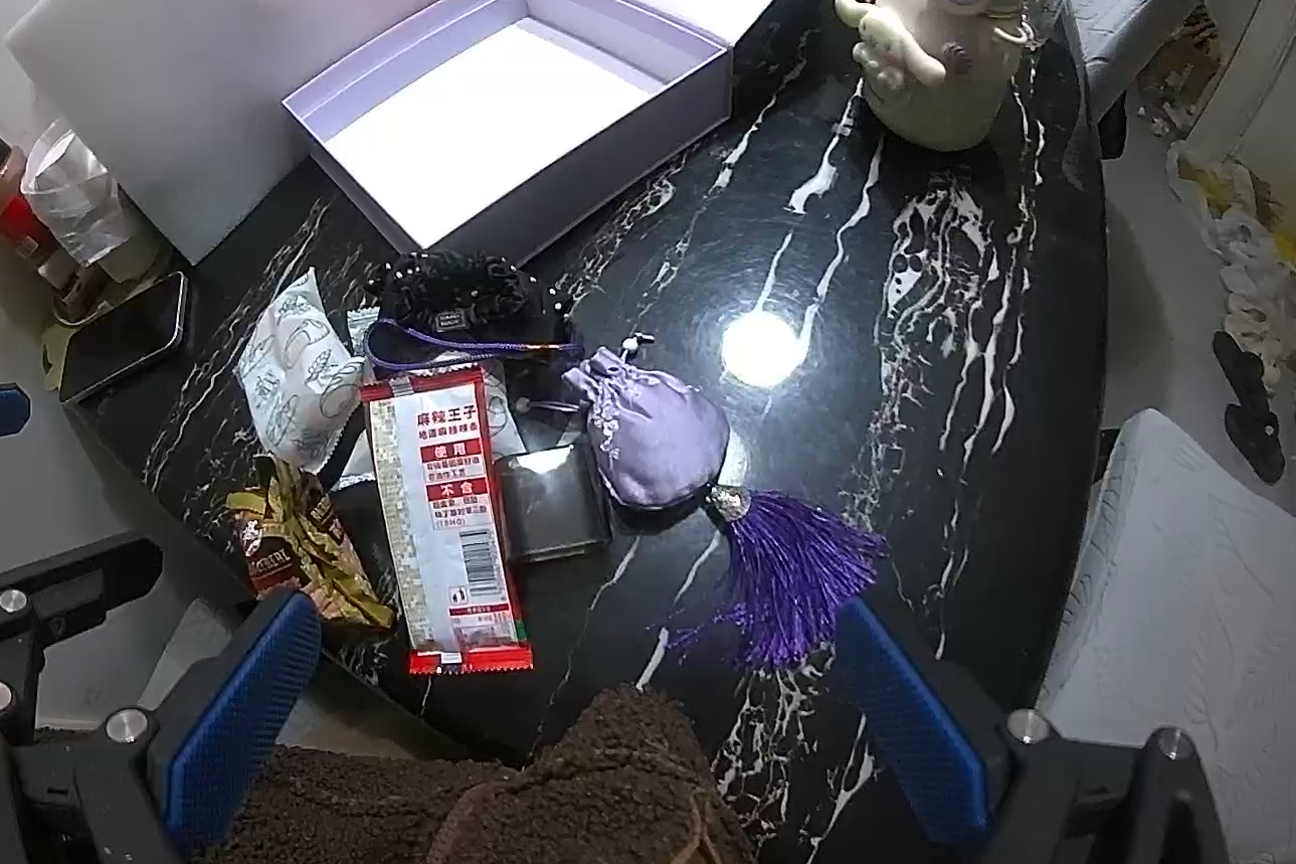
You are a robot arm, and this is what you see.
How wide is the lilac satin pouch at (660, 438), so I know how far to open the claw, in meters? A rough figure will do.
0.06

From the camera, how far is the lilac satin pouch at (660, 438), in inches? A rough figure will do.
10

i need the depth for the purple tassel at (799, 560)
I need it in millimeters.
257

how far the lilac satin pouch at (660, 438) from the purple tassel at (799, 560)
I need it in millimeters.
85

